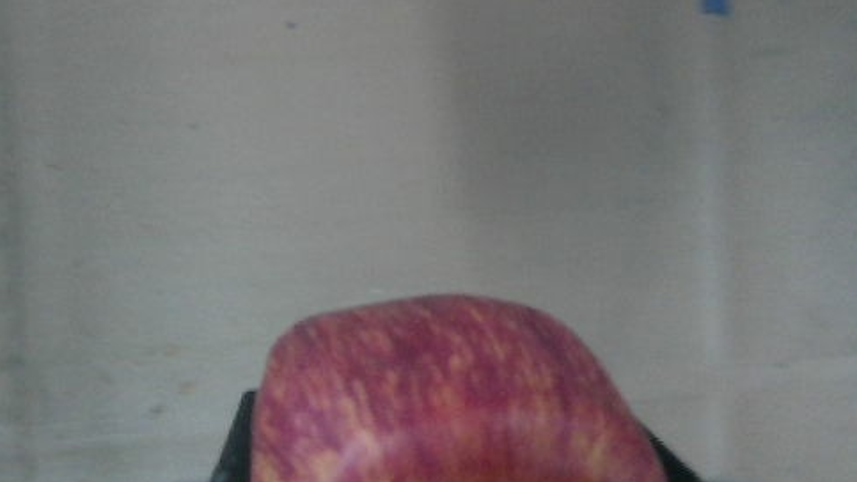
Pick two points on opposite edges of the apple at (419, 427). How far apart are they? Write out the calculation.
Real span ≈ 6.2 cm
Edges: (252, 427), (641, 427)
Span in the image = 641 - 252 = 389 px
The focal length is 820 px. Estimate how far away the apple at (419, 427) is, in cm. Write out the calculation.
Depth = focal length · real span / span in the image = 820 · 6.2 / 389 = 13.1 cm
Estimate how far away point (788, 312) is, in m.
0.324
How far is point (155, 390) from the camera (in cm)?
30.3
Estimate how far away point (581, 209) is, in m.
0.315
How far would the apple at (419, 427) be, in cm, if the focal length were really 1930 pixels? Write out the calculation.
Depth = focal length · real span / span in the image = 1930 · 6.2 / 389 = 30.8 cm
